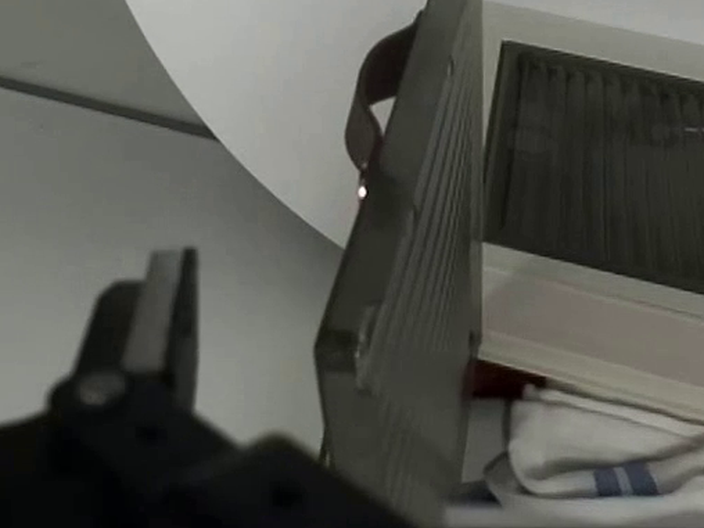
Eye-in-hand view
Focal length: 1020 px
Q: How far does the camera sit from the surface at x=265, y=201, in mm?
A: It's about 1017mm away.
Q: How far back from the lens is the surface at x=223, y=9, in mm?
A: Close to 727mm.
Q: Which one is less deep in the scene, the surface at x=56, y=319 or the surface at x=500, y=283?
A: The nearer one is the surface at x=500, y=283.
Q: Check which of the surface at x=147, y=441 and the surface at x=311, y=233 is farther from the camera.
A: Farther: the surface at x=311, y=233
